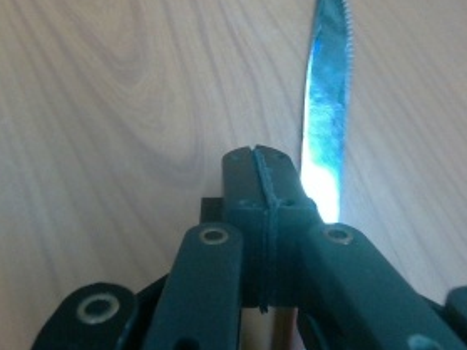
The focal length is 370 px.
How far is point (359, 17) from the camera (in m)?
0.141
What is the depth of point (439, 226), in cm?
12.2
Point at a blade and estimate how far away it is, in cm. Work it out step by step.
Position in the image: (330, 44)
Edge pixels: (307, 92), (347, 95)
Size in the image = √((347 - 307)² + (95 - 92)²) = 40 px
Real size ≈ 1.5 cm
Depth = focal length · real size / size in the image = 370 · 1.5 / 40 = 13.9 cm
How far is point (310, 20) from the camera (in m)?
0.142
